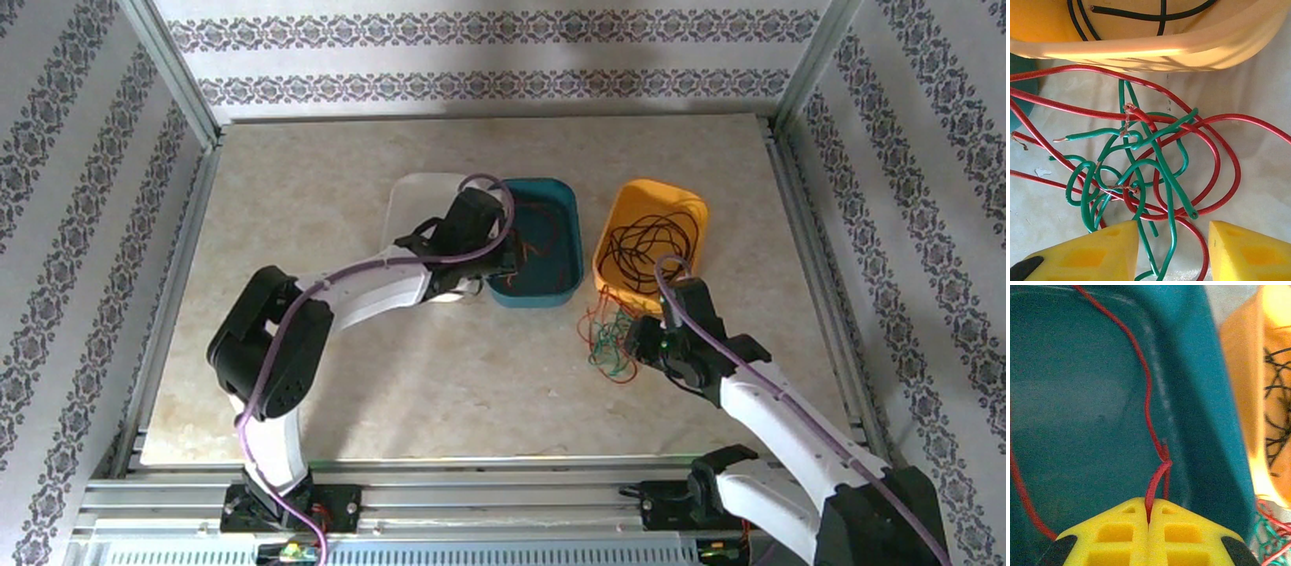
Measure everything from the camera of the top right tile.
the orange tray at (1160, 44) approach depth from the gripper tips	1.7 centimeters
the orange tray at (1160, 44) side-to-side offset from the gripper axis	0.5 centimeters to the left
